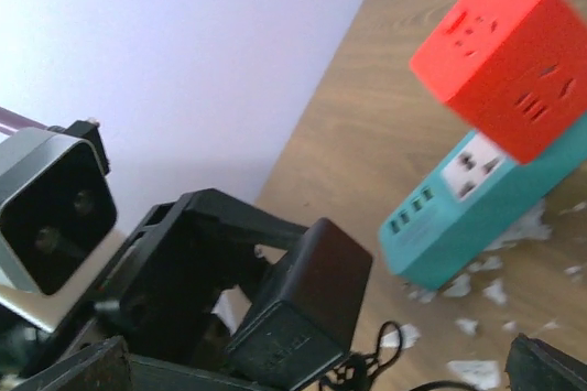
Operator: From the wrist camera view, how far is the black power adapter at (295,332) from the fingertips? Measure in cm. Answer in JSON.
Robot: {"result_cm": 2.3}
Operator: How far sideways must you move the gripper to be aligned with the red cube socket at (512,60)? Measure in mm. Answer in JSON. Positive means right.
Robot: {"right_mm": 79}
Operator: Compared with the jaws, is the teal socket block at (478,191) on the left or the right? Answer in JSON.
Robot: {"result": "right"}
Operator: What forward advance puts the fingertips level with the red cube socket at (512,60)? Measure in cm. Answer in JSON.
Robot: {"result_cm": 11.4}
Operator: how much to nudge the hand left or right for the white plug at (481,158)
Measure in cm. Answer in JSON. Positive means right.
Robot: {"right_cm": 9.2}
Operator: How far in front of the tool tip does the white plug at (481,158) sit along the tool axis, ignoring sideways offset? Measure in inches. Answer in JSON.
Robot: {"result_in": 6.3}
